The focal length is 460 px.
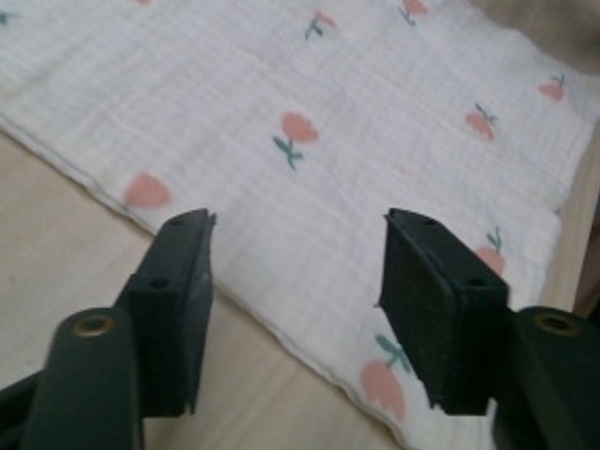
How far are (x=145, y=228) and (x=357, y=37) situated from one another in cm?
16.4

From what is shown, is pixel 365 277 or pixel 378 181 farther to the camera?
pixel 378 181

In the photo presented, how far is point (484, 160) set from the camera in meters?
0.234

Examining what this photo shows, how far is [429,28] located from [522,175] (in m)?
0.107

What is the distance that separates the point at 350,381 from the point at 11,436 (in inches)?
4.27

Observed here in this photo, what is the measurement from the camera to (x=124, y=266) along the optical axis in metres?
0.140

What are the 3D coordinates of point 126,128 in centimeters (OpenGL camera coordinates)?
(-6.5, 3.6, -16.5)

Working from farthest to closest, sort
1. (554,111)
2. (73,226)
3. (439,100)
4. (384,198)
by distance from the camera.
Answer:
(554,111)
(439,100)
(384,198)
(73,226)

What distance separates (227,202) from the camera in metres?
0.166

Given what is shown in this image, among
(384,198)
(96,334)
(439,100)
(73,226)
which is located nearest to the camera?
(96,334)

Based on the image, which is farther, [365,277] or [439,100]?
[439,100]

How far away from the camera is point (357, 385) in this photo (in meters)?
0.151

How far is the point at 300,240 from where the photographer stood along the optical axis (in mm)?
169

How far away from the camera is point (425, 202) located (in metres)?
0.203

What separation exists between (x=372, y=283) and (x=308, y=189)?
0.142 ft

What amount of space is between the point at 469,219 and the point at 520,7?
224mm

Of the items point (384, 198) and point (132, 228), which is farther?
point (384, 198)

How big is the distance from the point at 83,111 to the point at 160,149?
0.031 m

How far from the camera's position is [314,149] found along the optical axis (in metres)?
0.195

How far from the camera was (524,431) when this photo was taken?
6.9 centimetres

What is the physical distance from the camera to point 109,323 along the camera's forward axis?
0.217 feet

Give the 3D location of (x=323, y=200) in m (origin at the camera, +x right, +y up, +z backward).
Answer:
(0.009, 0.010, -0.183)

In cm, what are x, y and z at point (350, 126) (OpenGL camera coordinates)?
(2.2, 4.5, -21.1)
